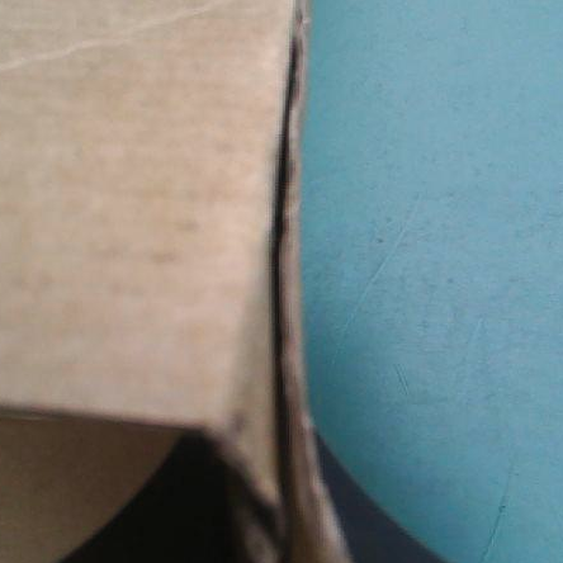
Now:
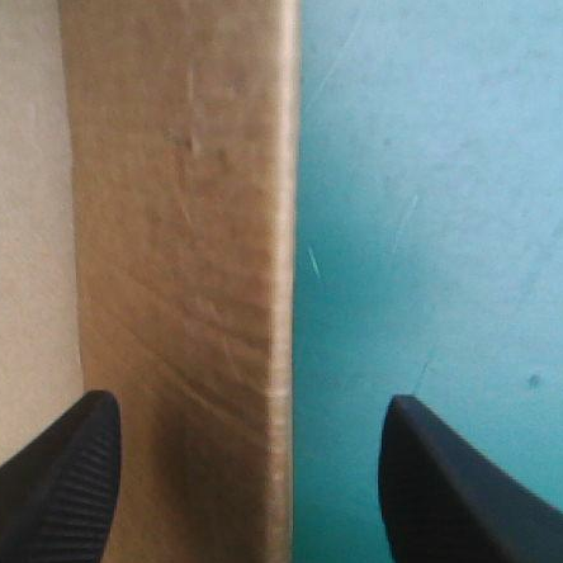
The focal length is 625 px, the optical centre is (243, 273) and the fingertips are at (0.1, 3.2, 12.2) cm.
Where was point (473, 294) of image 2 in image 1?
[541, 401]
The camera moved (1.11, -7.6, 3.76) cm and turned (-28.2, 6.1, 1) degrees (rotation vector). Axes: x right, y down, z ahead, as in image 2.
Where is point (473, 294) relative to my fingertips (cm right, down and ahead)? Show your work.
Same point in image 1: (541, 401)
Lens distortion: small
Without the rotation = (541, 401) rotated by (28.2, -6.1, -1) degrees = (467, 83)
Parallax in y = 83 − 294 = -211 px
Pixels from centre = 83 − 273 = -190 px
Depth = (focal length × move down − pixels from centre × move ahead) / parallax = (625 × (-7.6) − (-190) × 3.76) / (-211) = (-4750 − (-714.4)) / (-211) = -4035.6 / (-211) = 19.1 cm
Right of the camera = (x − centre x) × depth / focal length = (473 − 243) × 19.1 / 625 = 7.0 cm
Down from the camera = (y − centre y) × depth / focal length = (294 − 273) × 19.1 / 625 = 0.6 cm
From the fingertips = (right, down, depth) − fingertips = (7.0, 0.6, 19.1) − (0.1, 3.2, 12.2) = (6.9, -2.6, 6.9) cm
If I closed now, would that point be between the fingertips? no
